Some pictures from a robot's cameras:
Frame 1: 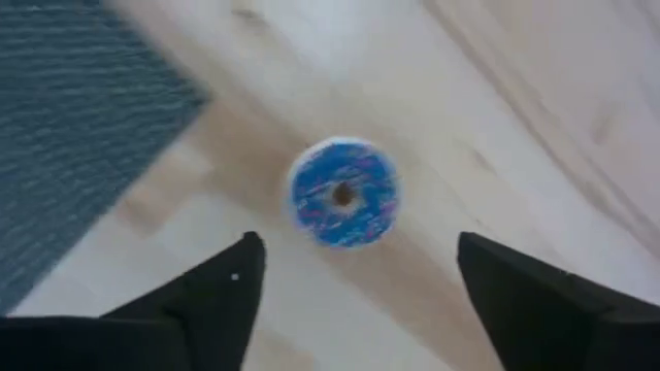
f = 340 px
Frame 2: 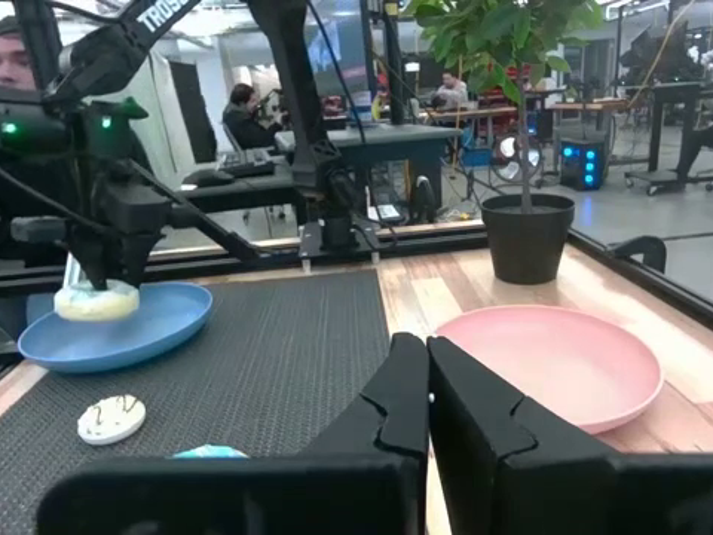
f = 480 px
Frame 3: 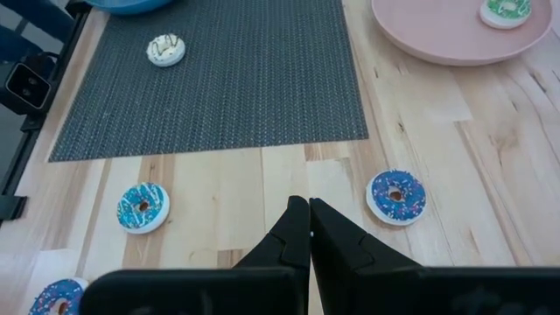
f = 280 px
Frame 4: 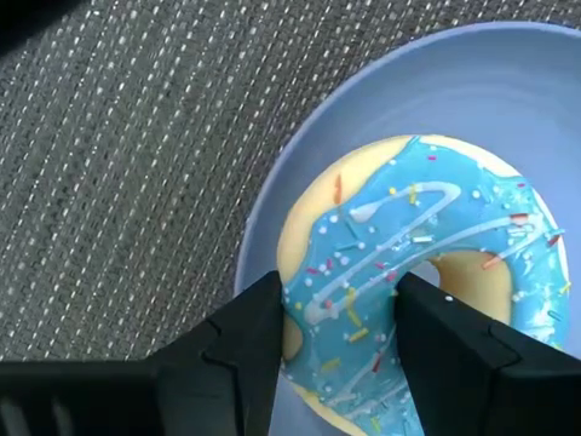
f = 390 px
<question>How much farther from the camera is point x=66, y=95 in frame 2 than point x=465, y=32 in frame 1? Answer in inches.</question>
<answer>13.1 inches</answer>
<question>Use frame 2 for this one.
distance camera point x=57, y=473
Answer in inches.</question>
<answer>About 14.3 inches</answer>
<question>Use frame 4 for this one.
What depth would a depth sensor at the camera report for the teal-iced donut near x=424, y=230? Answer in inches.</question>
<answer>About 3.5 inches</answer>
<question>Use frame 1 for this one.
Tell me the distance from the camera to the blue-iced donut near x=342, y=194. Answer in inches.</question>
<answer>About 5.5 inches</answer>
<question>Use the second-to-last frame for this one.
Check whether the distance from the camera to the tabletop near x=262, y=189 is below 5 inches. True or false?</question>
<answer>False</answer>
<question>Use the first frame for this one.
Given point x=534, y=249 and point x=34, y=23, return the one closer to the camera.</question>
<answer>Point x=34, y=23</answer>
